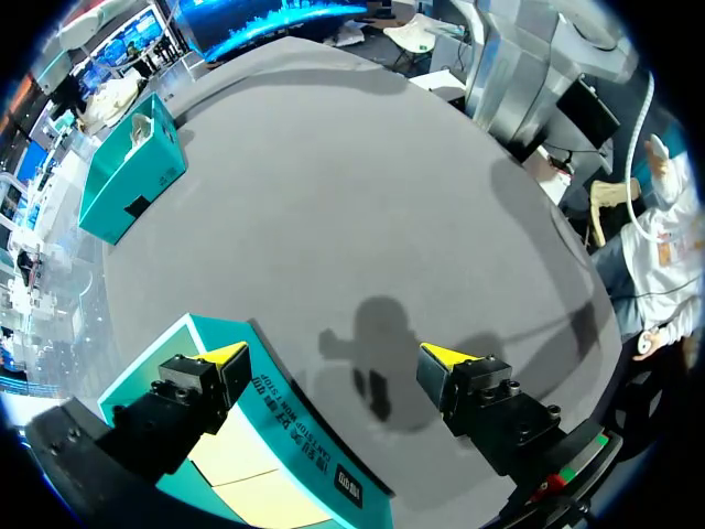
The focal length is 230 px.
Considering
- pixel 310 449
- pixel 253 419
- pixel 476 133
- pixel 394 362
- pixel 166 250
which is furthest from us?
pixel 476 133

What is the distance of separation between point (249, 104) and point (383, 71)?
0.384 meters

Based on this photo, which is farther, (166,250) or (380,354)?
(166,250)

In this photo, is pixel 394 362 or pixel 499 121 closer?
pixel 394 362

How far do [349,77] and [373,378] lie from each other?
2.242 feet

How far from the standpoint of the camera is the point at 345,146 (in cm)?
40.2

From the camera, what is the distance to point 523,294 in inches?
11.83

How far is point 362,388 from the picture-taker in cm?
28.5

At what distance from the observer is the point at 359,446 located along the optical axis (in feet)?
0.845

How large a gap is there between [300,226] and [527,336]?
41.8 cm

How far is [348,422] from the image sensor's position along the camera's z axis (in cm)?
27.1

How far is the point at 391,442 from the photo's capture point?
256mm

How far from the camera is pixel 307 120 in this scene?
0.433 metres

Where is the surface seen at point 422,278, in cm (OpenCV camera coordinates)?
(11.3, 2.2, 32.3)

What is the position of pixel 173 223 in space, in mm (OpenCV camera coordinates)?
(-355, -82, 386)

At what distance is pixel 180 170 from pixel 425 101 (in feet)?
1.970

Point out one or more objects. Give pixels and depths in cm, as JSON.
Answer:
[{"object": "table", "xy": [331, 198], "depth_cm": 37.0}]

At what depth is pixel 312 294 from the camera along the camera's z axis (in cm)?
32.7
